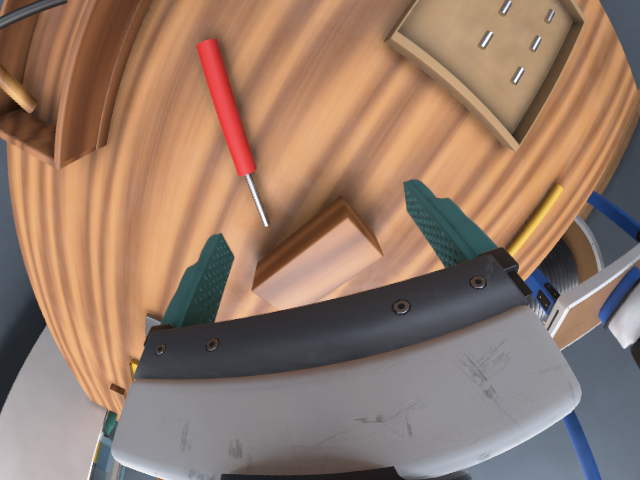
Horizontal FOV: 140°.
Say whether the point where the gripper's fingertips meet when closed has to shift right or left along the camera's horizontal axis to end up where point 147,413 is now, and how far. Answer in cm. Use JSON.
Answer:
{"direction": "left", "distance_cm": 4.0}

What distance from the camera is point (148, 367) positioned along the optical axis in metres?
0.060

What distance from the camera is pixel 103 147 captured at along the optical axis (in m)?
0.212

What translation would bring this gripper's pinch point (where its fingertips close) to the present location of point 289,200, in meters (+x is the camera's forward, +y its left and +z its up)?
(0.114, 0.027, 0.030)

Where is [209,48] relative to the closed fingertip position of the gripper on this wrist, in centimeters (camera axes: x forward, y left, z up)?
(1.1, 8.8, 14.8)

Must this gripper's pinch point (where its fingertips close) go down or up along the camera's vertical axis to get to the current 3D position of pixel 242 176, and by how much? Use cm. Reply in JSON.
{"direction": "up", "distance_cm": 5.2}

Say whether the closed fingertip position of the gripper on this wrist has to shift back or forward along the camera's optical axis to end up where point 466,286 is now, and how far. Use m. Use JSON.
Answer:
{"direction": "back", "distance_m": 0.096}

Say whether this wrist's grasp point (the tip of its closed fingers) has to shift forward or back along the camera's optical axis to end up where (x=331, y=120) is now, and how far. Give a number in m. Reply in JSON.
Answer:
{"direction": "forward", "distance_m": 0.072}

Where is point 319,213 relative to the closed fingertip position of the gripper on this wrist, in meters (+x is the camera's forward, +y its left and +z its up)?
(0.119, -0.003, 0.016)

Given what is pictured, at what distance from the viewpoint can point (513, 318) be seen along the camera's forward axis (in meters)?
0.044

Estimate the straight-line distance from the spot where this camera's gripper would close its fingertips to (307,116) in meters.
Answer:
0.123

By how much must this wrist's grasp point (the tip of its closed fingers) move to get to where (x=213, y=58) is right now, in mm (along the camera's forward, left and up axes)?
(17, 85, 140)

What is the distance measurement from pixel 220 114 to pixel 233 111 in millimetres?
12

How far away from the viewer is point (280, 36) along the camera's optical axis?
17.8cm

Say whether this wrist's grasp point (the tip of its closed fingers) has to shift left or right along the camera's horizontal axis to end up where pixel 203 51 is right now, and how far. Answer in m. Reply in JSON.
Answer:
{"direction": "left", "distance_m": 0.093}

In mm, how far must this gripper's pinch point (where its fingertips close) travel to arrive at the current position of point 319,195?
118

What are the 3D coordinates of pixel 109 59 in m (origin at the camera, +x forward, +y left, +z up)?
(0.139, 0.188, 0.161)

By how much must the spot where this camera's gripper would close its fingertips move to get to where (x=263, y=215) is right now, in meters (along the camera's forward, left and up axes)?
(0.108, 0.053, 0.014)

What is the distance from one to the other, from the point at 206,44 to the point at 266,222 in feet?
0.597
